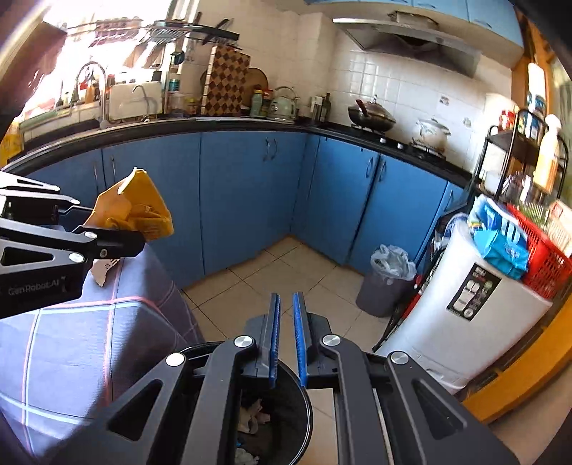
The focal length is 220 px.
Q: how far away is the bin located at (286,421) from the camera in this shot
(in centimeters)
A: The range from the camera to the bin located at (286,421) is 32.9 cm.
Q: How far back from the lens is the spot at pixel (237,85) (centimeters)?
A: The depth of the spot at pixel (237,85) is 105.8 cm.
Q: Which is closer to the camera if you compare the spot at pixel (329,404) and the spot at pixel (394,173)?
A: Looking at the spot at pixel (329,404) and the spot at pixel (394,173), the camera sits closer to the spot at pixel (329,404).
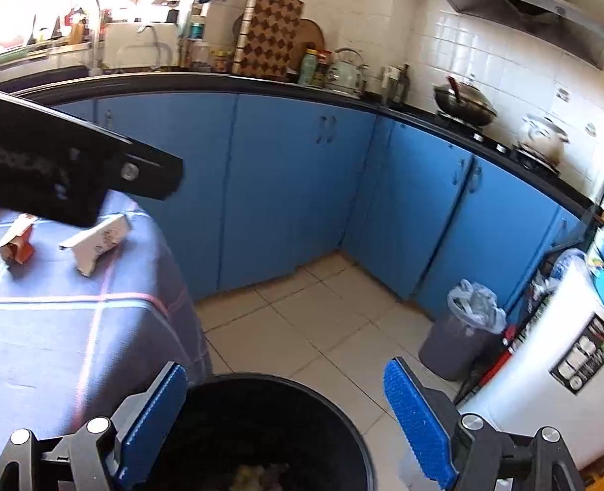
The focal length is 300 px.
Q: how far away is the black trash bin located at (354,434) from the camera in this shot
(in centimeters)
A: The range from the camera to the black trash bin located at (354,434) is 24.2 cm.
Q: How far back from the lens is the spot at pixel (328,261) (centimeters)?
A: The depth of the spot at pixel (328,261) is 149.9 cm.
Q: Which is closer to the camera if you compare the spot at pixel (252,227) and the white carton located at (98,241)?
A: Looking at the spot at pixel (252,227) and the white carton located at (98,241), the camera sits closer to the white carton located at (98,241).
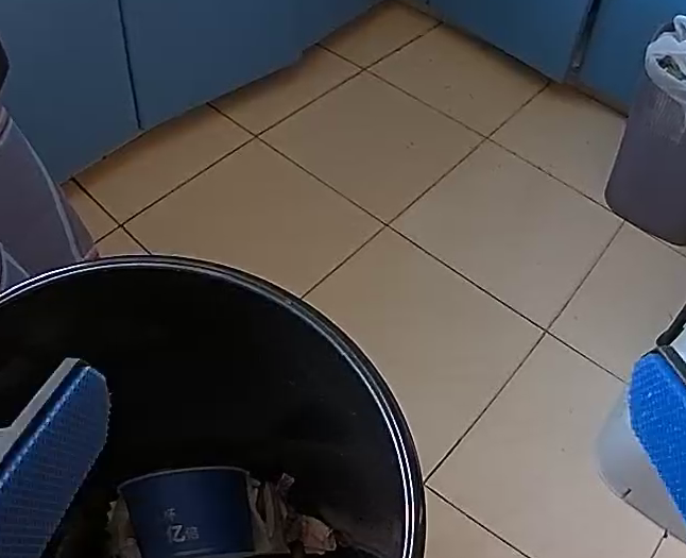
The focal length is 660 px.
Q: how far away is the spot at pixel (477,474) from the camera in this shot
(in centimeters)
A: The range from the camera to the spot at pixel (477,474) is 78.2 cm.
Q: How far back from the lens is the spot at pixel (43,302) (centimeters)?
A: The depth of the spot at pixel (43,302) is 28.0 cm.
Q: Which is closer to the camera if you compare the spot at pixel (133,273) and the spot at pixel (487,15)?
A: Looking at the spot at pixel (133,273) and the spot at pixel (487,15), the camera sits closer to the spot at pixel (133,273).
